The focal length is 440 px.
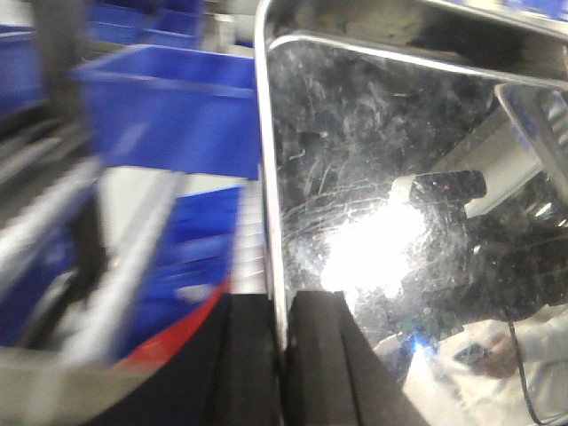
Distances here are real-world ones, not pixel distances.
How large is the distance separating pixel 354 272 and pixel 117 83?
0.665 meters

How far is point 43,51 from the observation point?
817 mm

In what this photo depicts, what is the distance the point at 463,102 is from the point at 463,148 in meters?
0.034

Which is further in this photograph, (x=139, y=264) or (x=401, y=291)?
(x=139, y=264)

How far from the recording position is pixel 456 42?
26.1 centimetres

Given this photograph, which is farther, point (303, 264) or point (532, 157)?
point (532, 157)

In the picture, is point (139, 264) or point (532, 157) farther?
point (139, 264)

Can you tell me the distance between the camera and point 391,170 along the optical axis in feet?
0.703

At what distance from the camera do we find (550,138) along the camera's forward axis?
0.265 metres

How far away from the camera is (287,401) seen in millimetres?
91

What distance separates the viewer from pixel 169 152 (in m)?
0.779

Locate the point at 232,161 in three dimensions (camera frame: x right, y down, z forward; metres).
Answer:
(-0.075, -0.059, 0.792)

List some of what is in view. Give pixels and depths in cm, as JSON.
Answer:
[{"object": "silver tray", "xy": [382, 169], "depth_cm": 21.3}]

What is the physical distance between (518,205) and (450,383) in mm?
110

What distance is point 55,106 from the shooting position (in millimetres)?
852

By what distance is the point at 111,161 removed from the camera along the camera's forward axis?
2.629 ft

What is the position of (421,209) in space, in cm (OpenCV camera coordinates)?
(6.9, 0.8, 20.6)

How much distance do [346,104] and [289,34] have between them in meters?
0.053
